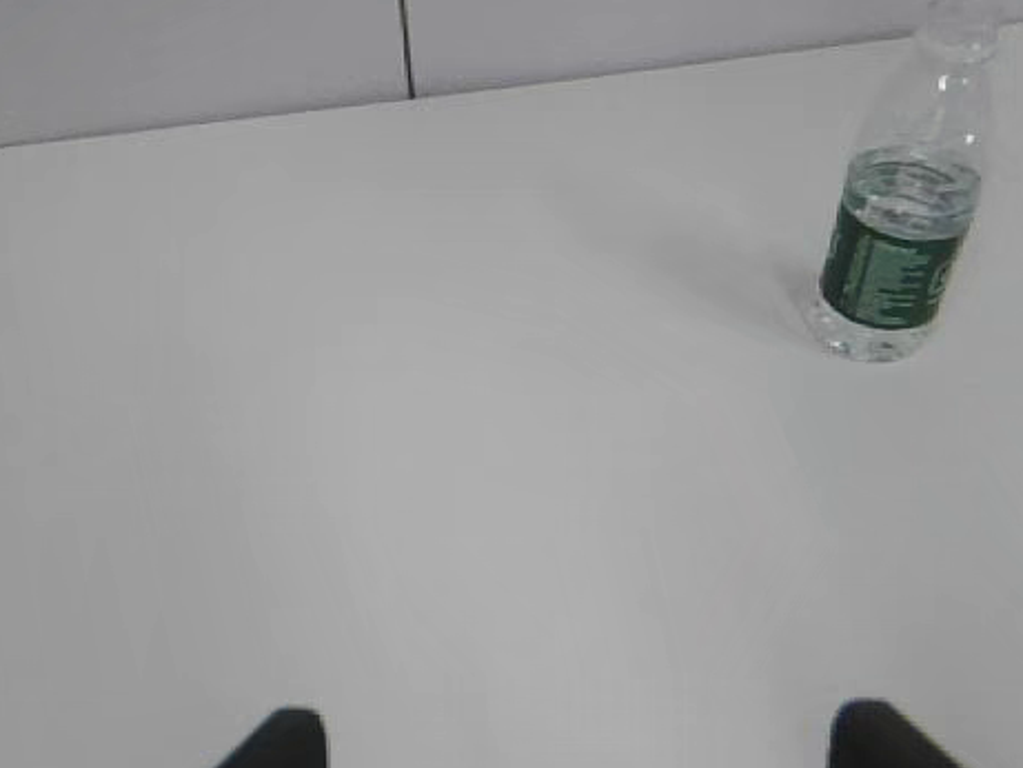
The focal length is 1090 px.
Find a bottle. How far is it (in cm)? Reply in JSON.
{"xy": [922, 145], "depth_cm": 44.6}
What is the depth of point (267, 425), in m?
0.50
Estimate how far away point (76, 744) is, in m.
0.39
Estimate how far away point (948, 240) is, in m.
0.46
